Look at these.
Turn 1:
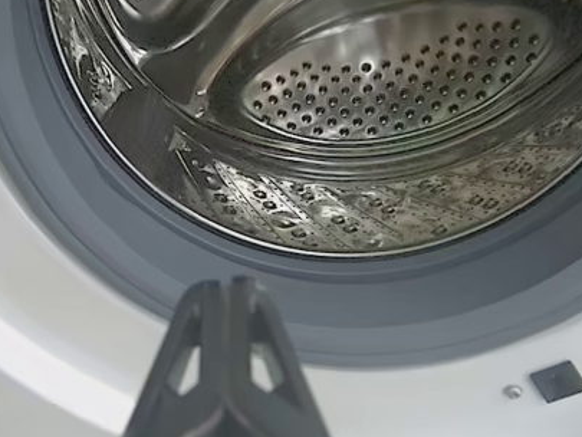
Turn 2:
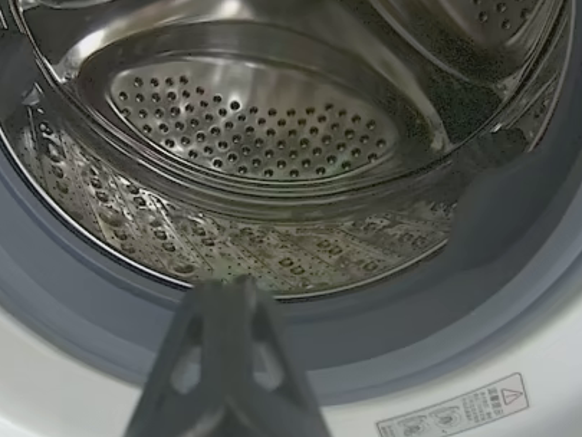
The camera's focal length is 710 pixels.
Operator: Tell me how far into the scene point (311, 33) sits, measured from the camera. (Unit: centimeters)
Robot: 66.8
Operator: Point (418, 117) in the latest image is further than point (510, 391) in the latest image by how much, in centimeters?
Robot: 33.5
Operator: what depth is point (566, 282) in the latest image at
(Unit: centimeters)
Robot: 33.8
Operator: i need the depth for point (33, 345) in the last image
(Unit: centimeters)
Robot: 37.5
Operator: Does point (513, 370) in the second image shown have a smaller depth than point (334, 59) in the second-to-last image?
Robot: Yep.
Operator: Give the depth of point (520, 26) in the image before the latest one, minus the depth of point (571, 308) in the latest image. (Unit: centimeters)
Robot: 31.7
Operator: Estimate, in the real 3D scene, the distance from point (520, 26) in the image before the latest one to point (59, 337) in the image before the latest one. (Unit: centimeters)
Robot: 49.7
